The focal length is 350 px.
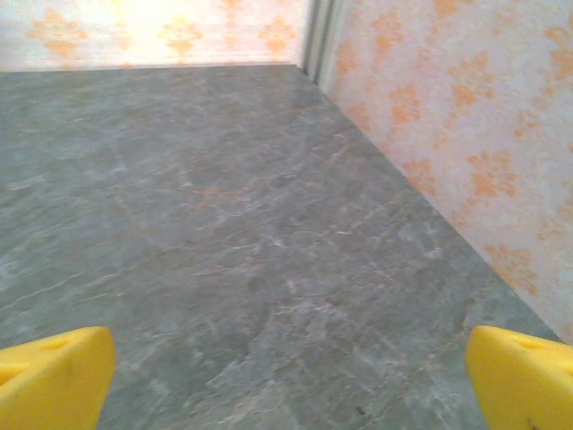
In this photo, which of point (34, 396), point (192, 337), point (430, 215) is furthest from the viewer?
point (430, 215)

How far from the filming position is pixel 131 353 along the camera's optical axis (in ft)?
0.664

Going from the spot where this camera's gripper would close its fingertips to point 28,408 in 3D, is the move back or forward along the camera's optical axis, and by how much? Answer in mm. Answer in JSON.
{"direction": "back", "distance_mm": 29}

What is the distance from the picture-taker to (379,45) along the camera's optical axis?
17.40 inches

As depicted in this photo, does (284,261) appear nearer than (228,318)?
No

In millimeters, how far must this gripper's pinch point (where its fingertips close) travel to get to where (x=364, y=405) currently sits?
139

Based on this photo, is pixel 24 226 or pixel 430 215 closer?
pixel 24 226

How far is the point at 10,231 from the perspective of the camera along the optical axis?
0.821ft

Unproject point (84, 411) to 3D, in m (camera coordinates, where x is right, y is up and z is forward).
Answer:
(-0.048, -0.047, 0.081)

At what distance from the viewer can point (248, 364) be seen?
208 mm

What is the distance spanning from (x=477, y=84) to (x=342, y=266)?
0.726ft

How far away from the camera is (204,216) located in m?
0.288

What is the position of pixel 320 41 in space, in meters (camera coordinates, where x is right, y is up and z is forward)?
(0.045, 0.257, 0.526)

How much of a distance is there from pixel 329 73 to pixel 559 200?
37.4cm

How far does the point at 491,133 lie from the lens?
327mm

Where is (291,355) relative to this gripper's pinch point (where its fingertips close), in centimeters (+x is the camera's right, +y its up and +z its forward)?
(0.0, -5.3, 12.2)

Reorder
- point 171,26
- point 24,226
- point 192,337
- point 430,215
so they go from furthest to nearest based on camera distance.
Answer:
point 171,26, point 430,215, point 24,226, point 192,337

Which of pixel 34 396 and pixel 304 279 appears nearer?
pixel 34 396

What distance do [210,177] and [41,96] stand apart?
22.7 centimetres

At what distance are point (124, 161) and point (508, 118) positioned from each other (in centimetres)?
35.1

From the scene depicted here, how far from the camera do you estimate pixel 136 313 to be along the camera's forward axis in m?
0.220

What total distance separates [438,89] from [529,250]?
0.609 ft

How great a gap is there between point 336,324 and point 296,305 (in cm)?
3.0

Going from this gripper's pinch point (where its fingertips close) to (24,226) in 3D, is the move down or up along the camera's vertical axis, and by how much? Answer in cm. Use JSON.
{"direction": "up", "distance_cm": 2.5}

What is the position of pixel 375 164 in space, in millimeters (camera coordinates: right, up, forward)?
(93, 52, 379)

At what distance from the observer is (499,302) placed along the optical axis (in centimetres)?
26.9

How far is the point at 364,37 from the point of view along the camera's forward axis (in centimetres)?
46.4
